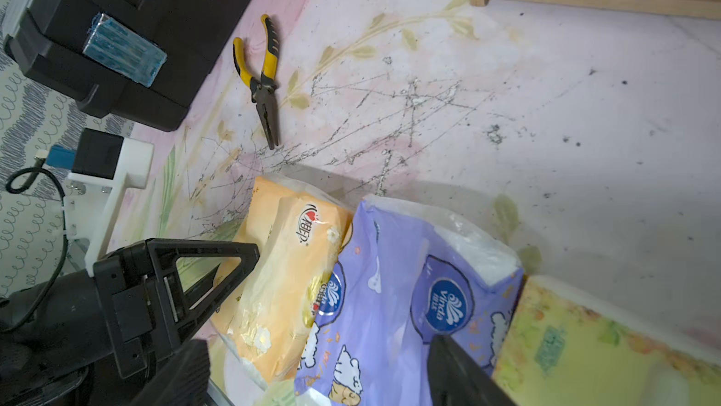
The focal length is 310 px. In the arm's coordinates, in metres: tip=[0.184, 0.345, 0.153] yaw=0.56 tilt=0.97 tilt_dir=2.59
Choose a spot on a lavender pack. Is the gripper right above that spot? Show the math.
Lavender pack: pixel (393, 313)
Going straight down, the gripper lands at: (409, 334)
Offset right in the picture ≈ -0.009 m
Offset up in the picture ≈ 0.009 m
Picture right, in the arm's axes = (cos(yaw), sin(yaw)) = (cos(0.56), sin(0.56)) = (0.847, 0.531)
Picture up, in the arm's axes = (-sin(yaw), cos(yaw)) = (-0.531, 0.847)
Move = offset right × picture right + offset up × picture up = -0.009 × (0.847, 0.531) + 0.009 × (-0.531, 0.847) = (-0.012, 0.003) m
New position = tip + move = (0.184, 0.345) + (-0.012, 0.003) = (0.172, 0.348) m
Distance to move = √((-0.012)² + 0.003²) = 0.012 m
Lined up (within 0.02 m)? 0.012 < 0.02, so yes
